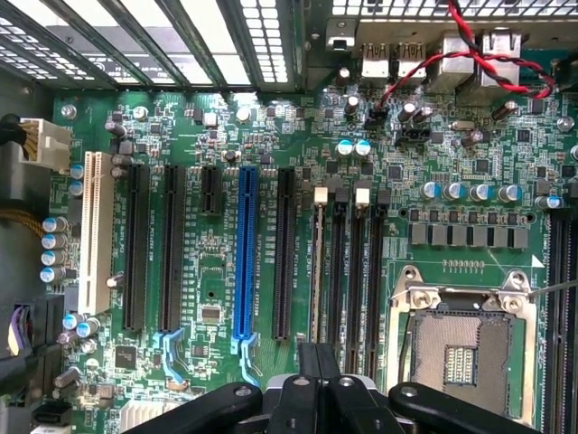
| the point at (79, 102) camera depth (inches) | 8 |
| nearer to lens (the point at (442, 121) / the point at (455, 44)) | point at (455, 44) |
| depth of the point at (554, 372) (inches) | 7 |
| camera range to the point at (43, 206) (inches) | 8 |
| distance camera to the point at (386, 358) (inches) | 7 |
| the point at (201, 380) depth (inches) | 8 |
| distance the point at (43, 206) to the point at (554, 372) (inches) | 11 |
